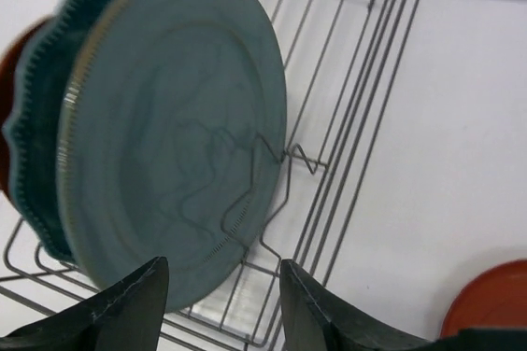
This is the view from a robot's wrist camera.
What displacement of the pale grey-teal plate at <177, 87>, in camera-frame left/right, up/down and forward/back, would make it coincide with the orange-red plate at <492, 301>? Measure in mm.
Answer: right 256, down 148, forward 100
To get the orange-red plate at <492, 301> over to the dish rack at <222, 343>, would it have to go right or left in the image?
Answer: left
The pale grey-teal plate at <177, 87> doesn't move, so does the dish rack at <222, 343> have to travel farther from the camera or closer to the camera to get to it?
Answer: closer
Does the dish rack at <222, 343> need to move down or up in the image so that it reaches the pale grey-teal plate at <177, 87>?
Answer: up
